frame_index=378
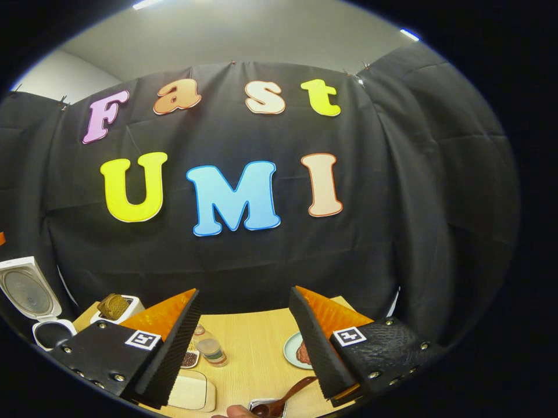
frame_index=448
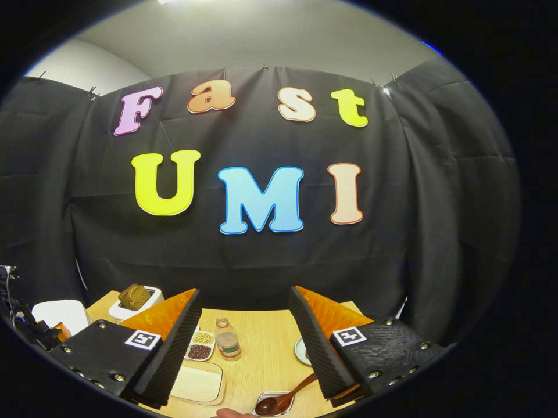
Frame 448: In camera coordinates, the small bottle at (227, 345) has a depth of 320 millimetres.
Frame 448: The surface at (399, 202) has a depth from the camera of 780 millimetres.
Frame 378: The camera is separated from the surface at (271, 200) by 716 millimetres.
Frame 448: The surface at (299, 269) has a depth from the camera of 747 millimetres.
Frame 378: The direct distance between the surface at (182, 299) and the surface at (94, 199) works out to 818 millimetres.
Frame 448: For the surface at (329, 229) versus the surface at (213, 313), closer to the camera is the surface at (213, 313).
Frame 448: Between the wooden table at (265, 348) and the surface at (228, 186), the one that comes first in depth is the wooden table at (265, 348).
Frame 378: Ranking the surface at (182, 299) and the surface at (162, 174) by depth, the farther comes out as the surface at (162, 174).
